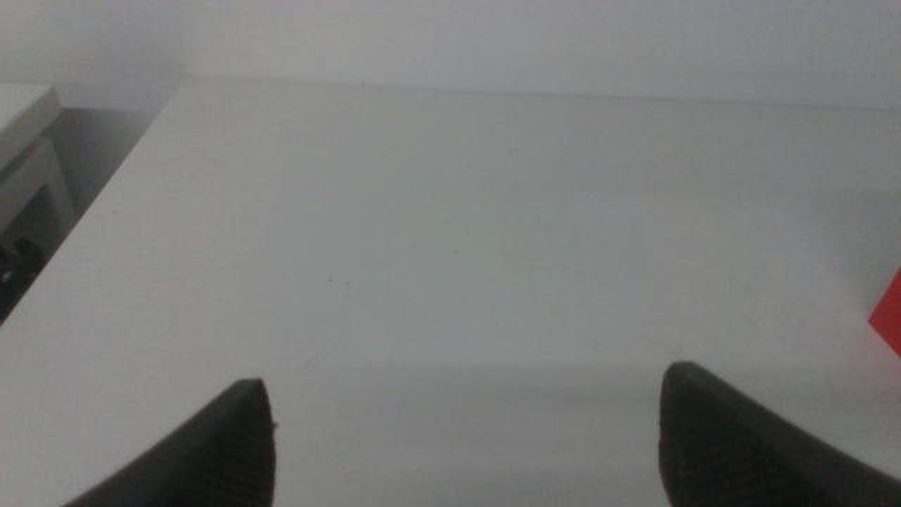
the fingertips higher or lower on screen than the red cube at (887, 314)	lower
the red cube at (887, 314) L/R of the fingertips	right
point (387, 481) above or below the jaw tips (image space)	below
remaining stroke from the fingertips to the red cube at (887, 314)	20.5cm
